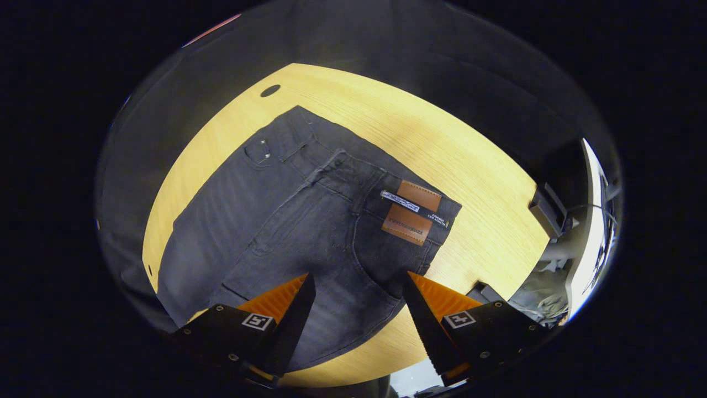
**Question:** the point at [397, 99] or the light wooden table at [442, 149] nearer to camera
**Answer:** the light wooden table at [442, 149]

